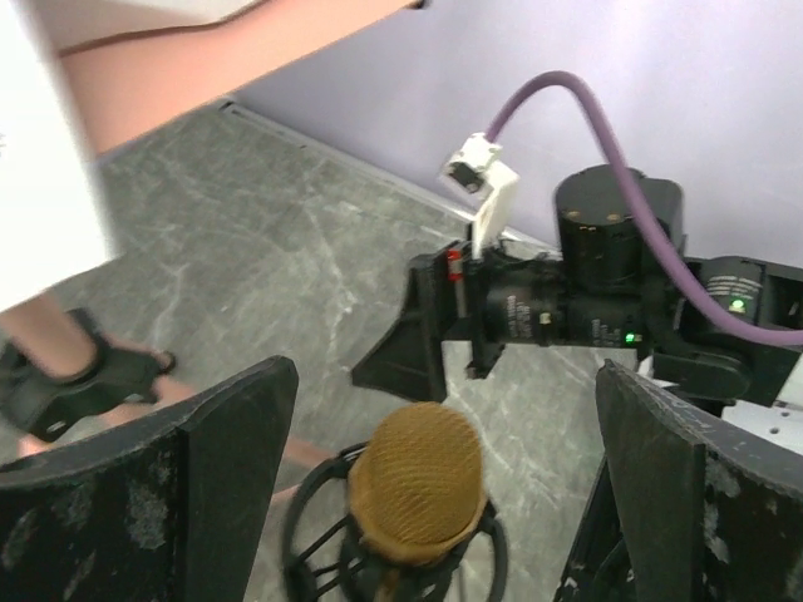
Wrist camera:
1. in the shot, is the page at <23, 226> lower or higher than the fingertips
Higher
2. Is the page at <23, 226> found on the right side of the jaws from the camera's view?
No
